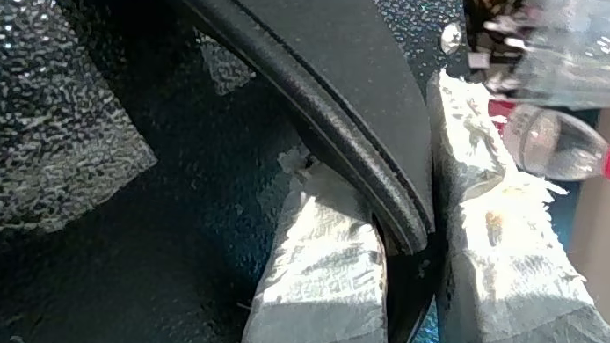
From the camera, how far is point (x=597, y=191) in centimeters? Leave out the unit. 63.1
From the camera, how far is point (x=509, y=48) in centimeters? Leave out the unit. 47.0
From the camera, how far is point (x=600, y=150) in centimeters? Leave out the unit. 54.5
